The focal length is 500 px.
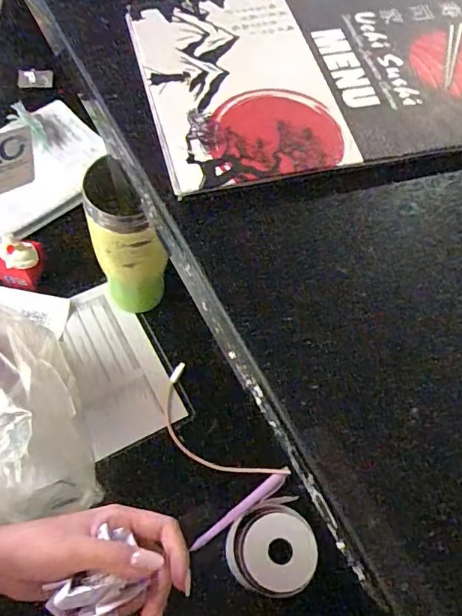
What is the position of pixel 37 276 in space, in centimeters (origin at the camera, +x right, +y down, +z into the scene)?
(-24.1, -3.8, 61.5)

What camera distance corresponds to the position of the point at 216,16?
40.3 centimetres

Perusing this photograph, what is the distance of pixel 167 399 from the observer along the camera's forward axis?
58.4 centimetres

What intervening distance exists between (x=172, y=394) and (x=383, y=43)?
0.403 m

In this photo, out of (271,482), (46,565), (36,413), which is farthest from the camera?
(271,482)

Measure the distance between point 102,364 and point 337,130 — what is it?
0.381 m

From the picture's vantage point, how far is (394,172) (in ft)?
1.208

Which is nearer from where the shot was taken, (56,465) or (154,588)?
(154,588)

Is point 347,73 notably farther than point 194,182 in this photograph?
Yes

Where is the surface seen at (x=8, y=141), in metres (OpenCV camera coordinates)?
(-0.218, -0.162, 0.486)

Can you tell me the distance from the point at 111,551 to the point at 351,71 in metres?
0.381

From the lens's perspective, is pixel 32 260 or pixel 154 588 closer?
pixel 154 588

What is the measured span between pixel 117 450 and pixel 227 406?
0.134m

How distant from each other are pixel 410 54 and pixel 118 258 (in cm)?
31.4

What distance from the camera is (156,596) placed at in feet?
1.018

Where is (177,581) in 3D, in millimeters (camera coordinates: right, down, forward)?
(-34, 177, 315)

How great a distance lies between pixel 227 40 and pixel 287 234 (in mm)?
162

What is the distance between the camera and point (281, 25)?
0.413m

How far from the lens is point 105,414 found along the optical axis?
1.867 ft

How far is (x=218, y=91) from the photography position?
37.0cm

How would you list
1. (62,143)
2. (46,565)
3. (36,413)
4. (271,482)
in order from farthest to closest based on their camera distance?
(62,143) > (271,482) > (36,413) > (46,565)

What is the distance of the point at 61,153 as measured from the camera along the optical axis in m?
0.724

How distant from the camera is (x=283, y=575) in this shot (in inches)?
17.43
